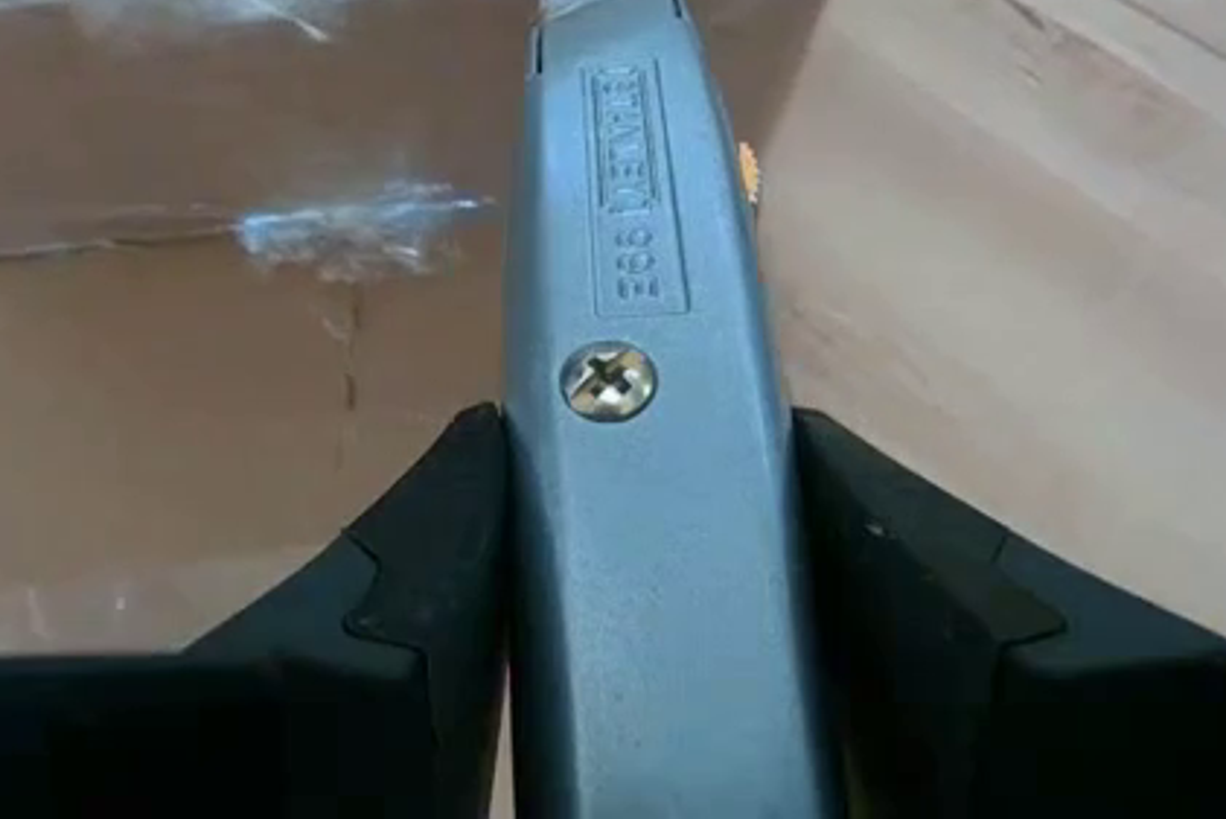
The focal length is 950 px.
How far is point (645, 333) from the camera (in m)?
0.09
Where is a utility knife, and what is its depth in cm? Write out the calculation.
Position in the image: (624, 354)
Edge pixels: (509, 425), (781, 392)
Apparent size = sqrt((781 - 509)**2 + (425 - 392)**2) = 274 px
Real size ~ 2.6 cm
Depth = focal length * real size / apparent size = 950 * 2.6 / 274 = 9.0 cm
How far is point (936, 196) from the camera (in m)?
0.25
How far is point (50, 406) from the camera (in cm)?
22.9
